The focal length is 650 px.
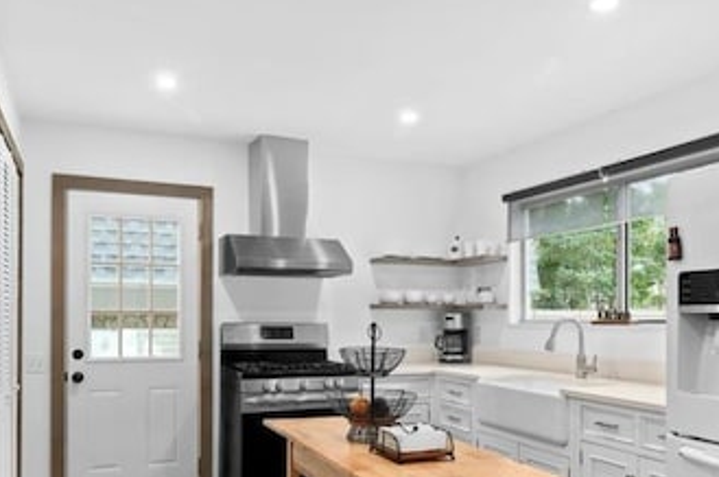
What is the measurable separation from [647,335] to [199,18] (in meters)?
2.82

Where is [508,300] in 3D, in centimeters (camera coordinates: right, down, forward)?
(109, 47, 480)

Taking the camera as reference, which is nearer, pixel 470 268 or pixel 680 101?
pixel 680 101

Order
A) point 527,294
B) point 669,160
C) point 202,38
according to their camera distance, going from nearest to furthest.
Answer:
point 202,38 → point 669,160 → point 527,294

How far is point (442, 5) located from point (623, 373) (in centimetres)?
230

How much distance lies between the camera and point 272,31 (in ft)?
9.72

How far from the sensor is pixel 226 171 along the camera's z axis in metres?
4.66

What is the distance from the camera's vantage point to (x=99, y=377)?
415cm

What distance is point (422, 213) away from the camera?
535 centimetres

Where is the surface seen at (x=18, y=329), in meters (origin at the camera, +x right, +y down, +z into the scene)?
(-1.95, 0.52, 3.63)

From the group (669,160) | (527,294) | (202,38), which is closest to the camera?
(202,38)

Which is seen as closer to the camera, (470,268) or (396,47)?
(396,47)

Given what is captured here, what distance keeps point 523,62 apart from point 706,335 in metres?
1.61

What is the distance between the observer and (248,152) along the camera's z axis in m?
4.74

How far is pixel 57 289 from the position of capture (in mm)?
4094

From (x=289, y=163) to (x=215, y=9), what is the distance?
1846 millimetres

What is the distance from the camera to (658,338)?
11.7 feet

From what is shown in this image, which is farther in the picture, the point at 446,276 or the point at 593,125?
the point at 446,276

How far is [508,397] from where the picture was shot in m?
3.65

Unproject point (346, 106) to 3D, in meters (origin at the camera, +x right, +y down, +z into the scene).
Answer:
(-0.08, -0.77, 3.97)

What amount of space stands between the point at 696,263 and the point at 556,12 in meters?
1.17

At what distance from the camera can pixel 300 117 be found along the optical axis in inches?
164

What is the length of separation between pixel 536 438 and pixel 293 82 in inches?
91.0
